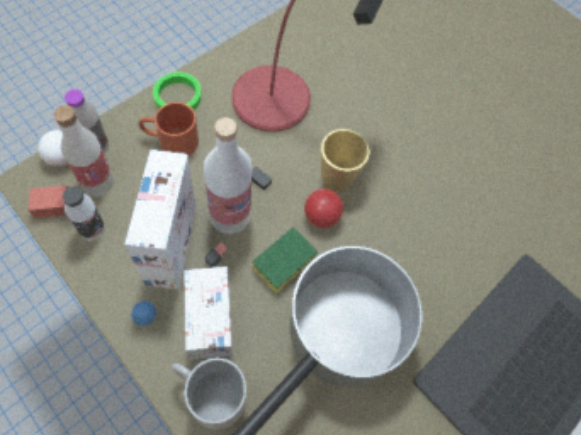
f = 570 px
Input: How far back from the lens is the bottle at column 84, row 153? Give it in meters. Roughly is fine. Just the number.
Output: 0.92
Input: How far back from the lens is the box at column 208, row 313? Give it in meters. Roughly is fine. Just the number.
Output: 0.91
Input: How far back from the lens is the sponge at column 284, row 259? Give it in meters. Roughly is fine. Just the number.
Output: 1.00
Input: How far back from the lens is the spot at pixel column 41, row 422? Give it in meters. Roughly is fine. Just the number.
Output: 1.59
